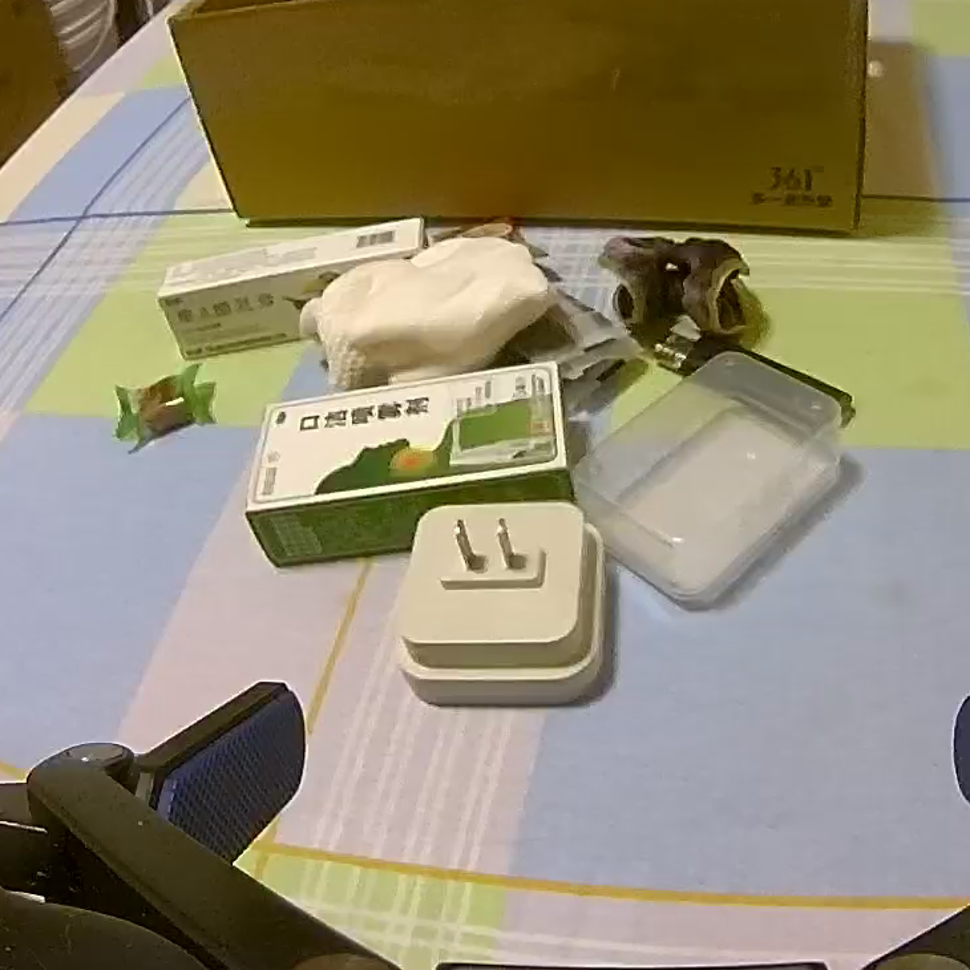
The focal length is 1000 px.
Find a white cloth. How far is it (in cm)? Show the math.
Pixel: (421, 318)
Opposite edges: (323, 347), (546, 278)
Span in pixels = sqrt((546 - 323)^2 + (347 - 278)^2) = 233 px
Real span: about 9.1 cm
Distance = focal length * real span / span in pixels = 1000 * 9.1 / 233 = 39.1 cm
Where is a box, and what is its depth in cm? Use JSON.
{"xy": [621, 41], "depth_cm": 40.8}
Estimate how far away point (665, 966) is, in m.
0.25
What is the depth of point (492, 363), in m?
0.38
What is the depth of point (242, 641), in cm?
33.2
